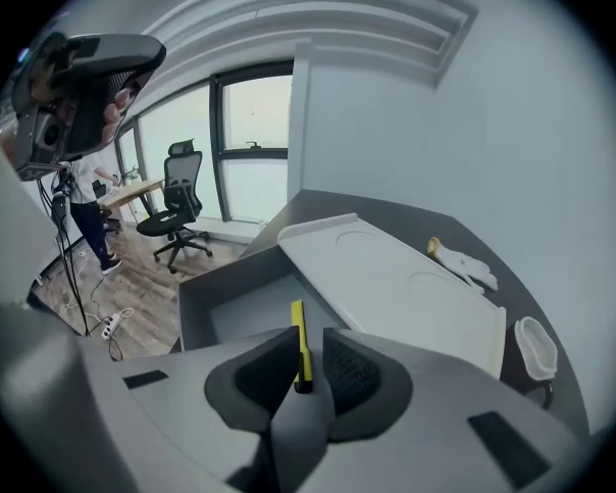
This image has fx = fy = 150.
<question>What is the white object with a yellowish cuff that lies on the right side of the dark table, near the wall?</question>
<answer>It appears to be a white work glove.</answer>
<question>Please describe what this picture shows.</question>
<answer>A fisheye view from a gripper shows a dark table with containers and other items on it, in a bright room with large windows, an office chair and a person in the background.</answer>
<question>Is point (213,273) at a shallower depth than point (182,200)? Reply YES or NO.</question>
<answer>YES.</answer>
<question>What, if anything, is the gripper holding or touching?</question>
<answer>The gripper is holding a narrow yellow object with a black end.</answer>
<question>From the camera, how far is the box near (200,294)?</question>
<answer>158 millimeters.</answer>
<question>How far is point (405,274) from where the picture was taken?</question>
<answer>149 millimeters.</answer>
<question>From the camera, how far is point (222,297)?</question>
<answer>180 millimeters.</answer>
